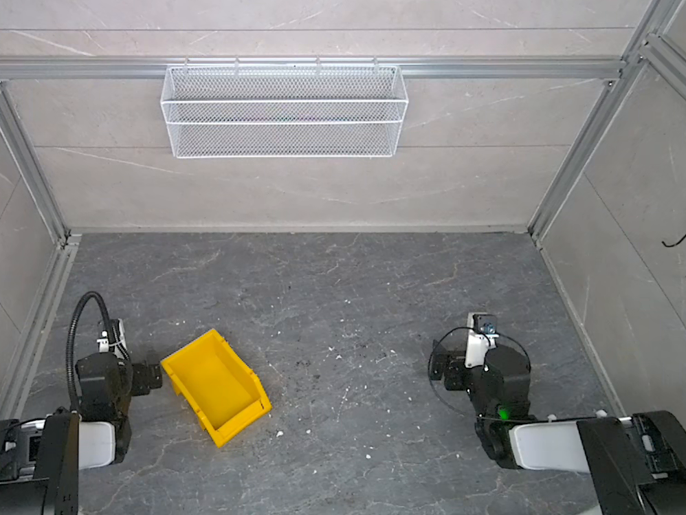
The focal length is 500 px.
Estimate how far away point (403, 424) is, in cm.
91.9
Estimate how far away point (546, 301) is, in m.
1.110
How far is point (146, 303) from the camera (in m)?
1.101
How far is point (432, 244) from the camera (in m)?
1.217
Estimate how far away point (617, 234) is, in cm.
100.6
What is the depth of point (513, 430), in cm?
68.1
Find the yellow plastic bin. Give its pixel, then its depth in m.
(231, 397), 0.959 m
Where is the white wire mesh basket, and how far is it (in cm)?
(202, 118), 90.4 cm
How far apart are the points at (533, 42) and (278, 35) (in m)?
0.471
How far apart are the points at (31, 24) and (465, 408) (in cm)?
105.8
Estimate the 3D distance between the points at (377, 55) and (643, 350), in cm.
75.2
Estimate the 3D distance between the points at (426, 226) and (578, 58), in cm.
47.9
